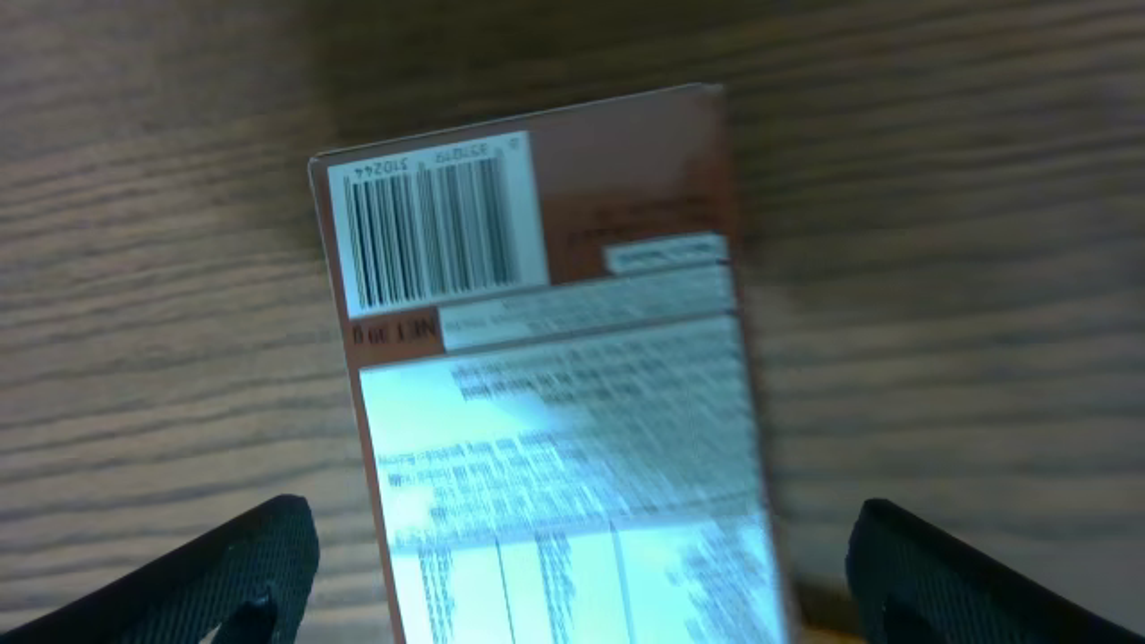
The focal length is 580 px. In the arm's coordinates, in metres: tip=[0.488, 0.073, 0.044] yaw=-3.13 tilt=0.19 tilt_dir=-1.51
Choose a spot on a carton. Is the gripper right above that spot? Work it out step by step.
Carton: pixel (535, 340)
Where the gripper would land: (572, 500)
Error right in the image ~ -0.007 m
Error up in the image ~ 0.027 m
Image right, in the arm's axes = (cos(yaw), sin(yaw)) = (cos(-3.13), sin(-3.13)) = (-1.000, -0.012)
Image up, in the arm's axes = (-sin(yaw), cos(yaw)) = (0.012, -1.000)
Move = error right * image right + error up * image up = -0.007 * (-1.000, -0.012) + 0.027 * (0.012, -1.000) = (0.007, -0.027) m
Target = tip + move = (0.488, 0.073) + (0.007, -0.027) = (0.495, 0.046) m
Length of the move = sqrt(0.007**2 + (-0.027)**2) = 0.028 m
Lined up (within 0.02 m)? 0.028 >= 0.02, so no
